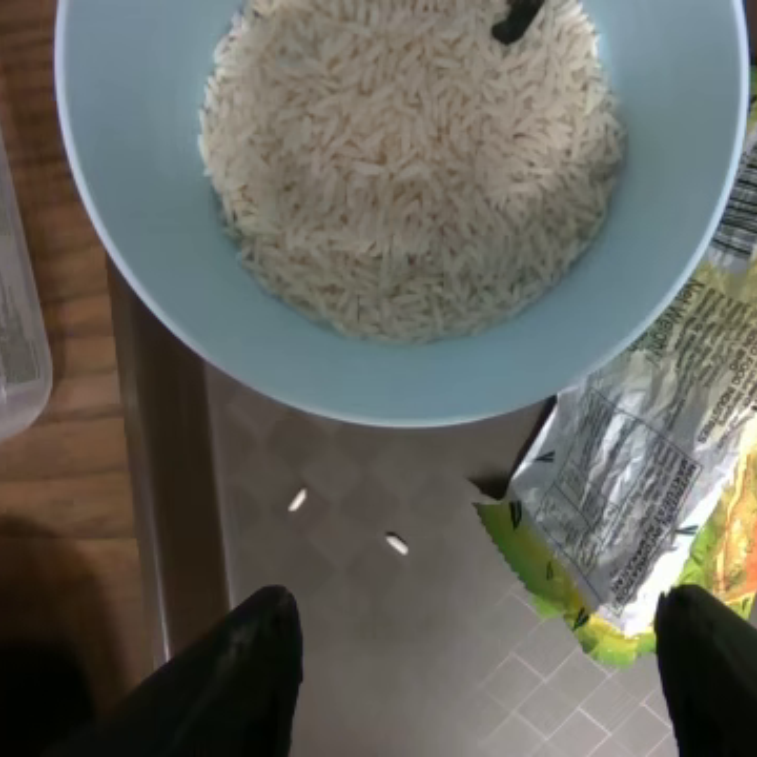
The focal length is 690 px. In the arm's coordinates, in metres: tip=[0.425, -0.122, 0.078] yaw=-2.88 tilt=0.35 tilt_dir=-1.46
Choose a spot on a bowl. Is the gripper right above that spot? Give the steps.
Bowl: at (133, 43)
Spot straight below the gripper: (460, 472)
Error right in the picture ~ -0.063 m
Error up in the picture ~ 0.092 m
Picture right, in the arm's axes = (cos(yaw), sin(yaw)) = (cos(-2.88), sin(-2.88)) = (-0.966, -0.259)
Picture up, in the arm's axes = (-sin(yaw), cos(yaw)) = (0.259, -0.966)
Move = error right * picture right + error up * picture up = -0.063 * (-0.966, -0.259) + 0.092 * (0.259, -0.966) = (0.085, -0.073) m
Goal = tip + move = (0.425, -0.122) + (0.085, -0.073) = (0.510, -0.195) m
Length of the move = sqrt(0.085**2 + (-0.073)**2) = 0.112 m
Lined up (within 0.02 m)? 0.112 >= 0.02, so no
